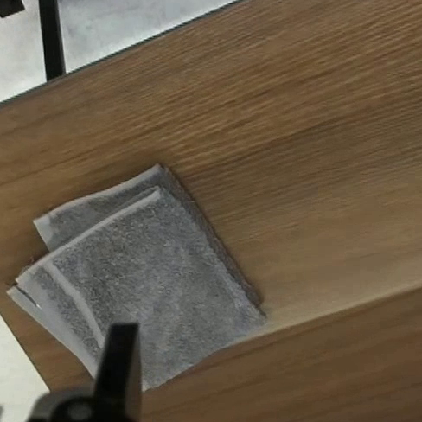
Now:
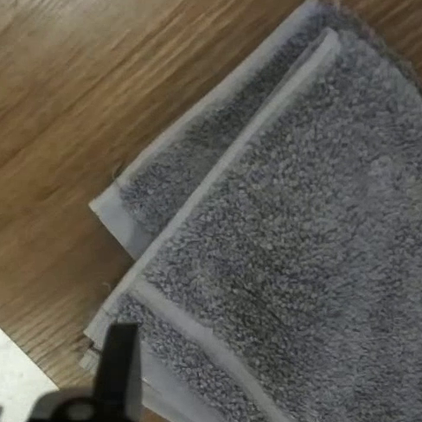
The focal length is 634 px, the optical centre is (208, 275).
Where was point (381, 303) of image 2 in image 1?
[160, 299]
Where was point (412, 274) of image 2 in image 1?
[173, 291]
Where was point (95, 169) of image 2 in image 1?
[39, 202]
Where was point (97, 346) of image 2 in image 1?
[18, 284]
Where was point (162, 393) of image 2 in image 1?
[48, 316]
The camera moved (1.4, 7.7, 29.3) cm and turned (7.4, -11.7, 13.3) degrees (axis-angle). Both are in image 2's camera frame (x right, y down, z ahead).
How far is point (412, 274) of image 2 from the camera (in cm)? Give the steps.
Match in image 1: (173, 291)
Lens distortion: small
Corrected for the turn = (173, 291) rotated by (-7.4, 11.7, -13.3) degrees = (317, 366)
Disparity in x = 317 - 412 = -95 px
Pixels from centre = 317 - 208 = 109 px
Depth = (focal length · move right - pixels from centre · move ahead) / disparity = (634 · 1.4 - 109 · 29.3) / (-95) = (887.6 - 3193.7) / (-95) = -2306.1 / (-95) = 24.3 cm
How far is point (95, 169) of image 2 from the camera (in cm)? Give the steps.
Match in image 1: (39, 202)
Lens distortion: small
Corrected for the turn = (39, 202) rotated by (-7.4, 11.7, -13.3) degrees = (169, 309)
Disparity in y = 309 - 169 = 140 px
Pixels from centre = 309 - 275 = 34 px
Depth = (focal length · move down - pixels from centre · move ahead) / disparity = (634 · 7.7 - 34 · 29.3) / 140 = (4881.8 - 996.2) / 140 = 3885.6 / 140 = 27.8 cm
